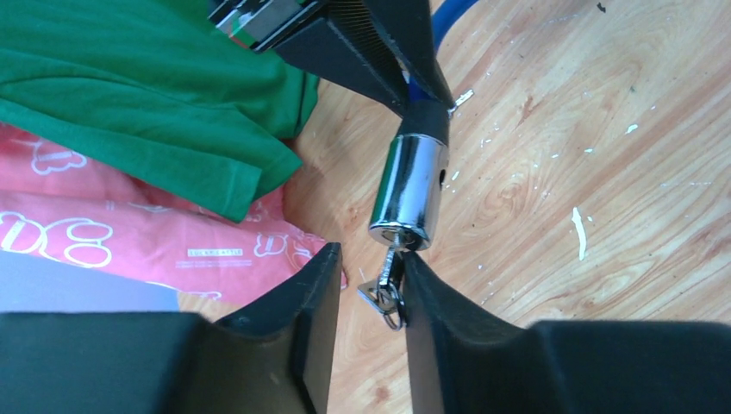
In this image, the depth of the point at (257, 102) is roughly 0.430 meters.
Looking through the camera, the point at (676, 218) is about 0.206 meters away.
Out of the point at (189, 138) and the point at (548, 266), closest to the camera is the point at (548, 266).
